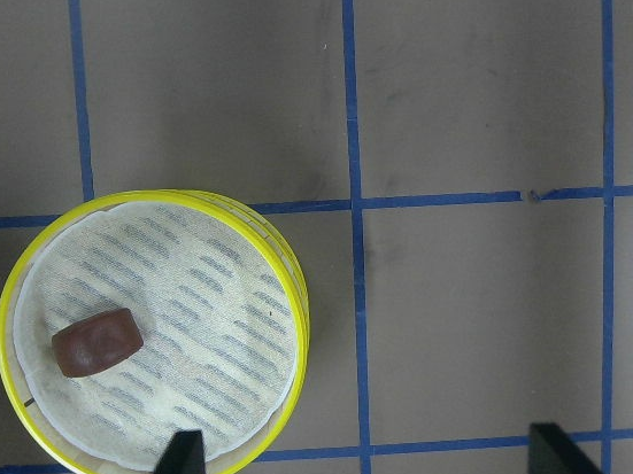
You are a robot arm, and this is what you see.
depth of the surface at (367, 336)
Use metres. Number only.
0.505
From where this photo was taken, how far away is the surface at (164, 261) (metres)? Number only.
0.412
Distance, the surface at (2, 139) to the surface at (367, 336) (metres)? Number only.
0.380
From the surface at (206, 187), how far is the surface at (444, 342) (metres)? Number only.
0.268
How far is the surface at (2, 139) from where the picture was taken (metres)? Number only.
0.486
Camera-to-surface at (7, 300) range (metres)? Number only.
0.380
